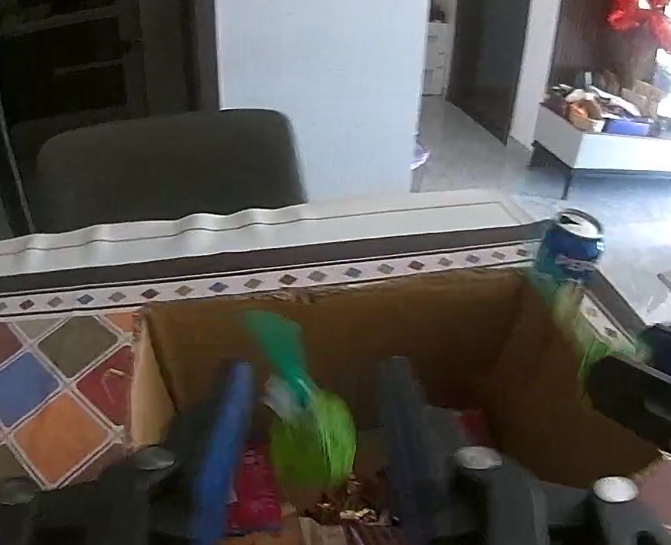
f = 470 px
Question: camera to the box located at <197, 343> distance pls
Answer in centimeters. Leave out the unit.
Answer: 24.6

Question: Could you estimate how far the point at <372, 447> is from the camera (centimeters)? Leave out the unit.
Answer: 32.4

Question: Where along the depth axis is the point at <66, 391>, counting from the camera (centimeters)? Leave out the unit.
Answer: 35.0

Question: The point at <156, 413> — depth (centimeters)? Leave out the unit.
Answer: 22.1

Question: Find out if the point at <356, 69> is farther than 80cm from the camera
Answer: Yes

